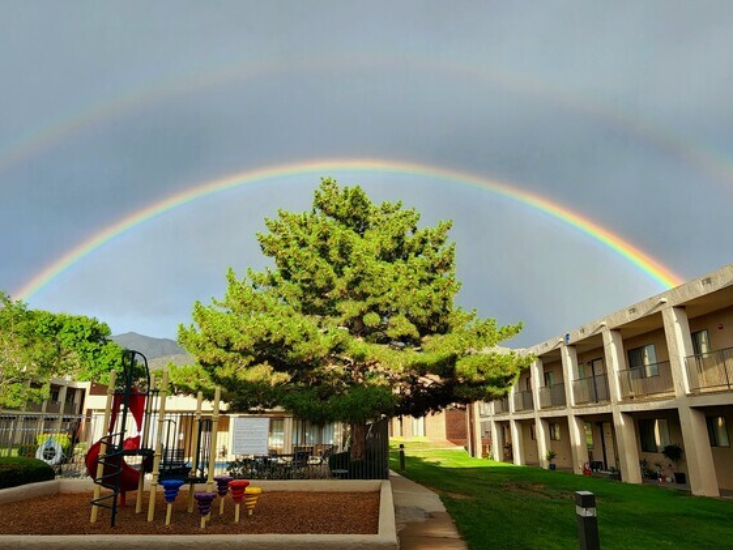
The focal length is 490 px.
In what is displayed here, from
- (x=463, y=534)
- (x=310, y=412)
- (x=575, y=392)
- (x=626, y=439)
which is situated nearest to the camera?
(x=463, y=534)

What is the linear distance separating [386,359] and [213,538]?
9.20 meters

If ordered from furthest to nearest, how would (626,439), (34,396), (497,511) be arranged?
(34,396), (626,439), (497,511)

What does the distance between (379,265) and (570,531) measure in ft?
27.0

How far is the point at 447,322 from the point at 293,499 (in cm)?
812

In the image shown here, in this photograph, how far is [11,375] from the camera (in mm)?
30930

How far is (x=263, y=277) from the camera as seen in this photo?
17.8 metres

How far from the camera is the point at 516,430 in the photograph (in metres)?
31.1

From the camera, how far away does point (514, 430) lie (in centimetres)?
3111

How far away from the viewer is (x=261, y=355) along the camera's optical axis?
46.8 ft

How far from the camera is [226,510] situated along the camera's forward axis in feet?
28.5

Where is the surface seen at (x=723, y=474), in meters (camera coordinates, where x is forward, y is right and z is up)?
(17.59, 12.83, -7.22)

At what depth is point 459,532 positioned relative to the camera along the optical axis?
8.86 m

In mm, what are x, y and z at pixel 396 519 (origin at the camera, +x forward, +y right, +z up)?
(9882, 613, -5023)

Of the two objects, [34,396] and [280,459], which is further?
[34,396]

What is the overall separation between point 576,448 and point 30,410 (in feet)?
155

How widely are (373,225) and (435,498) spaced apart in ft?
32.4

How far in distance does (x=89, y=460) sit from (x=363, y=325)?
30.3 feet

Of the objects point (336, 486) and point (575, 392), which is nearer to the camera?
point (336, 486)

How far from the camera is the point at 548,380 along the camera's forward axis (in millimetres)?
29400

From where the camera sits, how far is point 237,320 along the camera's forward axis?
13.5 m

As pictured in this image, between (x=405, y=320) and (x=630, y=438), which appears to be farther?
(x=630, y=438)

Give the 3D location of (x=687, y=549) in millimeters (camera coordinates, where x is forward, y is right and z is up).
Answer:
(8010, 5293, -4530)
